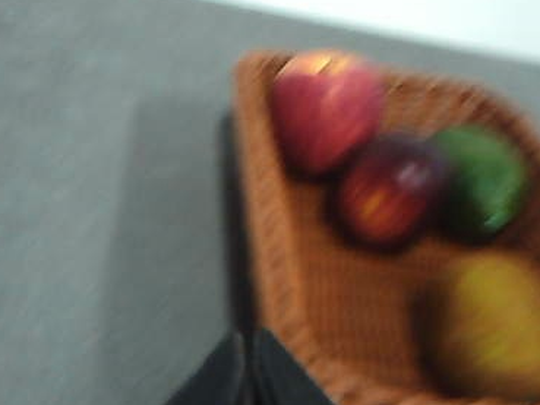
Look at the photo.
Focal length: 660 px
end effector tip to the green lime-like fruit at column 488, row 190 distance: 28 cm
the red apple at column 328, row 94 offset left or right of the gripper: right by 4 cm
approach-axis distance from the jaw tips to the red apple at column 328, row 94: 27 cm
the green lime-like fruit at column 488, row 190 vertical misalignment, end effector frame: down by 6 cm
